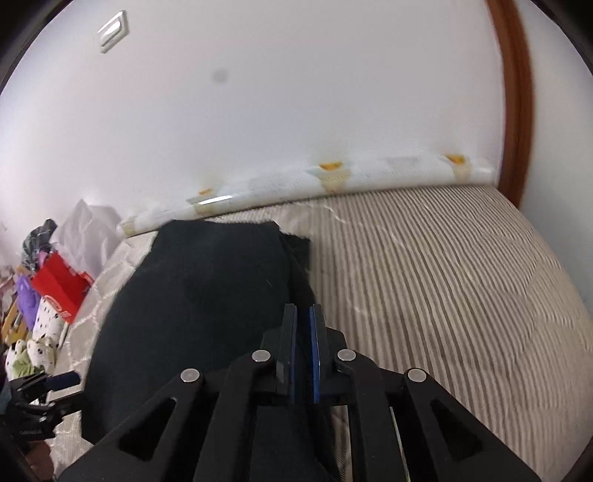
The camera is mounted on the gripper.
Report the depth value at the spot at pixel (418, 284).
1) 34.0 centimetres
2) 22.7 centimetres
2
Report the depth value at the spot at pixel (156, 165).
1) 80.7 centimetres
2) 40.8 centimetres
2
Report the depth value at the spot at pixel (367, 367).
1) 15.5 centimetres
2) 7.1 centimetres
2
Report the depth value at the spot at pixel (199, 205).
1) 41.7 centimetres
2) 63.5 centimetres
1
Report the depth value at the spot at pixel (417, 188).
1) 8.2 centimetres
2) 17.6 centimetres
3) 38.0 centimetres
3
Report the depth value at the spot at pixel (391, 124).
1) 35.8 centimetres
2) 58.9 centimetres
1
